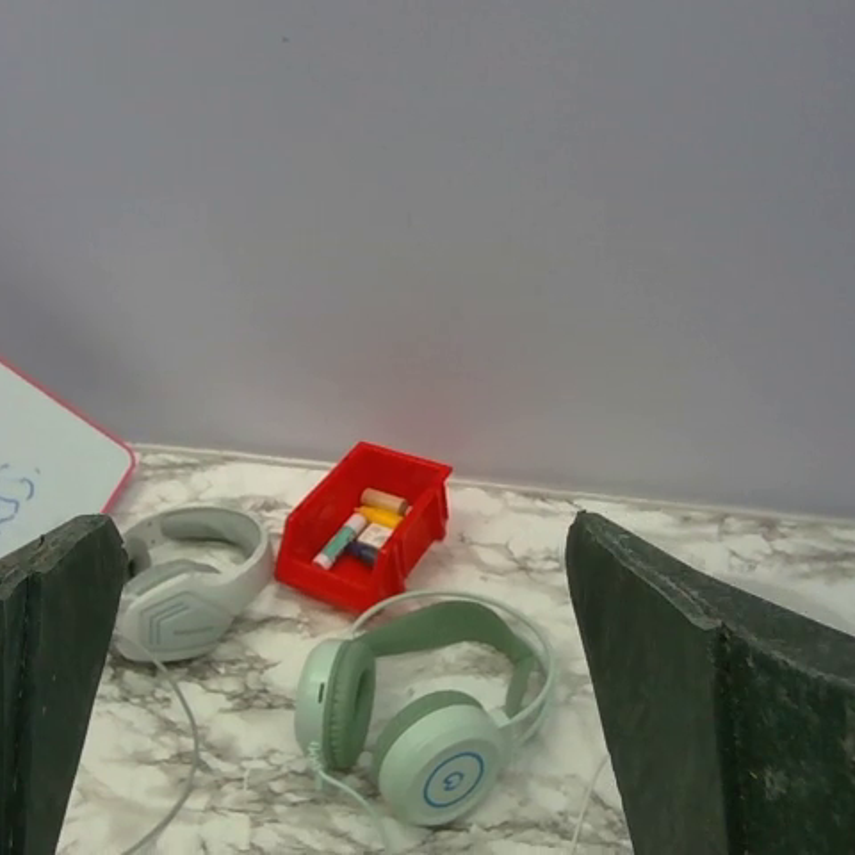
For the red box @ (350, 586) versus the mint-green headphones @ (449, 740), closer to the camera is the mint-green headphones.
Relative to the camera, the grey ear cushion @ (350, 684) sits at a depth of sixty centimetres.
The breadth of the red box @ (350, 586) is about fourteen centimetres.
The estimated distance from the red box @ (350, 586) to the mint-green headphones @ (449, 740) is twenty-three centimetres.
